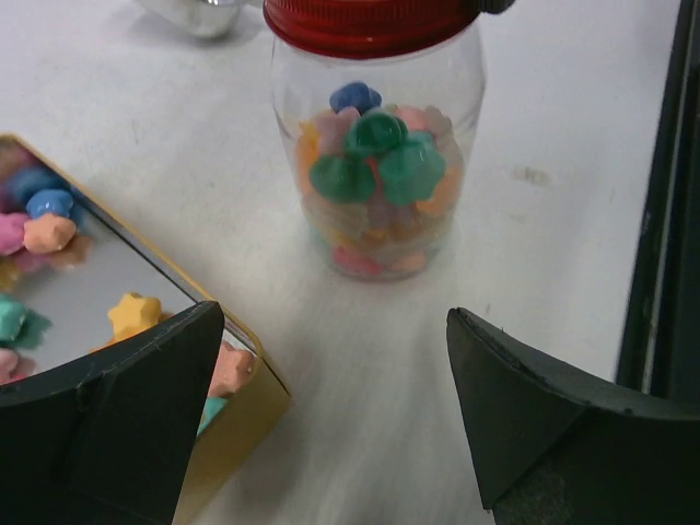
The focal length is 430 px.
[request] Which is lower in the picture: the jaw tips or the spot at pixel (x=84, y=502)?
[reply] the spot at pixel (x=84, y=502)
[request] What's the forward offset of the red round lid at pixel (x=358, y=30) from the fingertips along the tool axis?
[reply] 28 mm
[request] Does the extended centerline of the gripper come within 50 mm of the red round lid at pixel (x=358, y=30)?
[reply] no
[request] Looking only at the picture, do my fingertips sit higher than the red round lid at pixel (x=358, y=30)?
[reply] no
